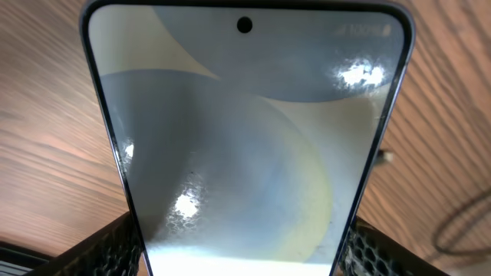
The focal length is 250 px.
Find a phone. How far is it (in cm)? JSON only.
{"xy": [248, 87], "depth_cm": 6.0}
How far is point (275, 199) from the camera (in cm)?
7.6
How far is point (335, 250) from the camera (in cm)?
8.7
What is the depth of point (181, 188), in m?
0.075
